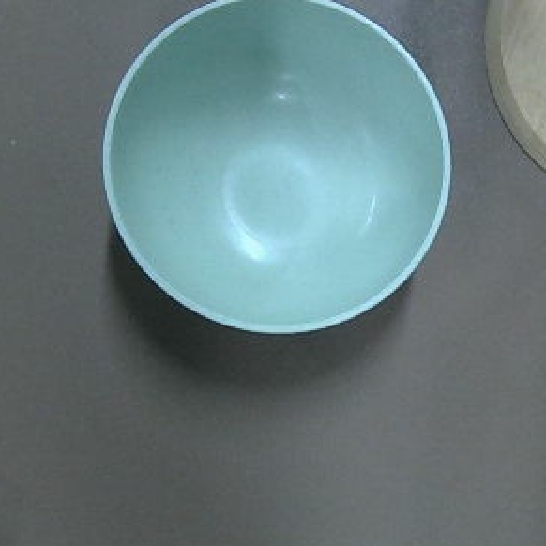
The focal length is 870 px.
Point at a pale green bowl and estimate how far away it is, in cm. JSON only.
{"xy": [276, 143], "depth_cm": 38.2}
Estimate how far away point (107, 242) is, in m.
0.383
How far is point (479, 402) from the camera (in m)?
0.396
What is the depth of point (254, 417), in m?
0.386
